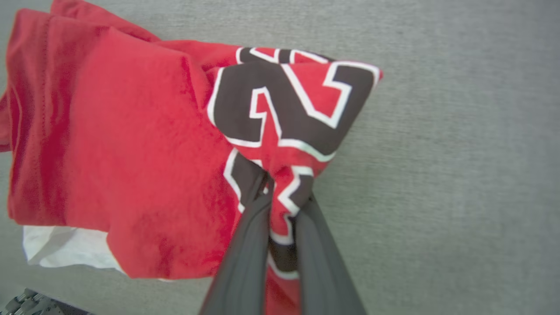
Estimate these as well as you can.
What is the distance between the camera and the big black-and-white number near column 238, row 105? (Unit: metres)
about 0.097 m
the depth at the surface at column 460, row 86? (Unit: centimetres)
about 12.7 cm
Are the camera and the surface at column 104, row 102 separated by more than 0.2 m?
nope
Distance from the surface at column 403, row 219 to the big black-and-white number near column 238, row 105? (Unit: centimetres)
about 11.4 cm
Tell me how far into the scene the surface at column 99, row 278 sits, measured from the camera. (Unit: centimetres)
about 15.9 cm
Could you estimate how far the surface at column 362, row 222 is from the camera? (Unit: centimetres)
about 12.8 cm
